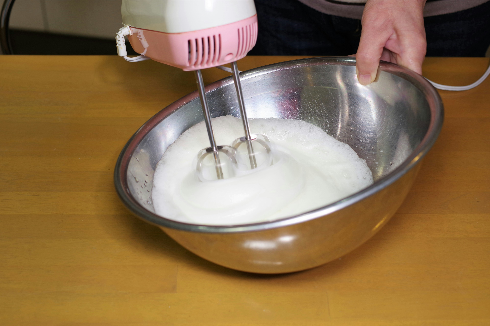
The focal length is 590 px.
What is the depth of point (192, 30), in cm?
45.7
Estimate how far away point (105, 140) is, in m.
0.696
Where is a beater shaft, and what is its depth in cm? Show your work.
Location: (208, 122)
Edges: (197, 70), (220, 178)
Apparent size = sqrt((220 - 197)**2 + (178 - 70)**2) = 110 px
Real size ~ 9.6 cm
Depth = focal length * real size / apparent size = 590 * 9.6 / 110 = 51.5 cm
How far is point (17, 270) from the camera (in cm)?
52.6
